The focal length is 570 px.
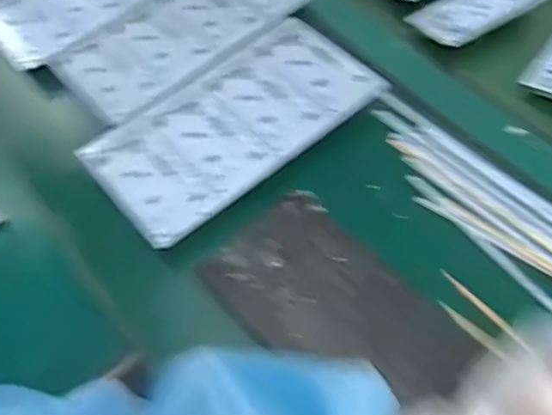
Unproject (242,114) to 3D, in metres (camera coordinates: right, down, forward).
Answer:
(-0.027, -0.076, 0.467)

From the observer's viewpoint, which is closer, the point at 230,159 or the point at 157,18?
the point at 230,159

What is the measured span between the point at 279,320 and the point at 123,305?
1.018 ft

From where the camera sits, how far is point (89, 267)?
0.603 metres

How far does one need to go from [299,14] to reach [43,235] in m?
0.325

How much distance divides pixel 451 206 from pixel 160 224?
215 millimetres

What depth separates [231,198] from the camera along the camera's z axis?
1.407 feet

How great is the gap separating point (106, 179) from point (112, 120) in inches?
2.20

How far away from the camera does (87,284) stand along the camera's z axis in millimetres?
608

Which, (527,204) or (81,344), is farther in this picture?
(81,344)

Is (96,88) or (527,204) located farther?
(96,88)

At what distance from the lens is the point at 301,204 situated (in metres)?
0.427

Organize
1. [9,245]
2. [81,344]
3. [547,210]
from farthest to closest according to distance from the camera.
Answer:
[81,344], [9,245], [547,210]

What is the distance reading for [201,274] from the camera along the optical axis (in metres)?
0.410

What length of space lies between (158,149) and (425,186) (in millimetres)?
212

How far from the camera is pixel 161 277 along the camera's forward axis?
0.651 m

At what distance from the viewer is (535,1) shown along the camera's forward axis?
1.668ft

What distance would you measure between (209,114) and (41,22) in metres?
0.207

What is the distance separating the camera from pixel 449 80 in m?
0.477

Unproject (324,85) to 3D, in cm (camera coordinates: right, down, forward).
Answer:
(4.1, -10.1, 47.0)

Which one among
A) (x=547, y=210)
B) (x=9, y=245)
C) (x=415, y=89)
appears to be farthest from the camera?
(x=9, y=245)

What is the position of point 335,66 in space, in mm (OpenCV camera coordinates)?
(50, -119, 483)

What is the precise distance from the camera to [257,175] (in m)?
0.434
